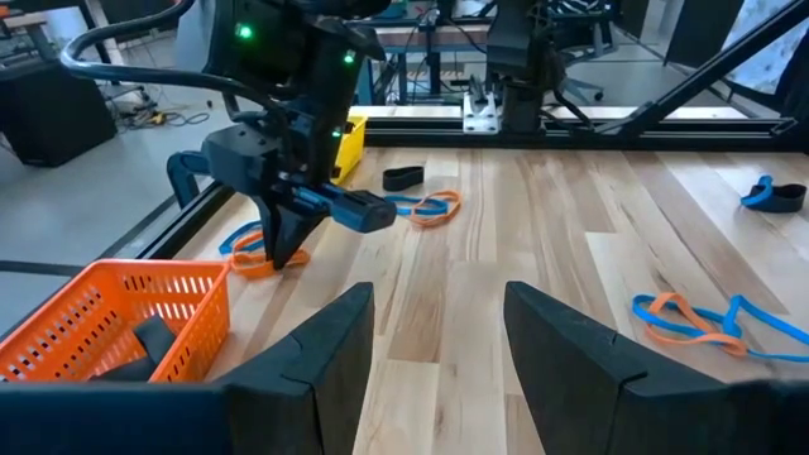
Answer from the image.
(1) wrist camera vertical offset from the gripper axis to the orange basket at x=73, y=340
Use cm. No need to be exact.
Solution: 12 down
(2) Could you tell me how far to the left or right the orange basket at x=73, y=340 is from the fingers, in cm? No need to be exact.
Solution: 25 to the left
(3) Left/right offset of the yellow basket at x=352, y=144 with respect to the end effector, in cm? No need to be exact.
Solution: 8 to the left
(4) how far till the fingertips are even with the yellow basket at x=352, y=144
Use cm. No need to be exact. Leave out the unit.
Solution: 44
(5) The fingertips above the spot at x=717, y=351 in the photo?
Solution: yes
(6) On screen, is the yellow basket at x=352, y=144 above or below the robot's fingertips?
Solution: above
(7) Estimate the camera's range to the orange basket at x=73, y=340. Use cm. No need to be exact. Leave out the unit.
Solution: 29
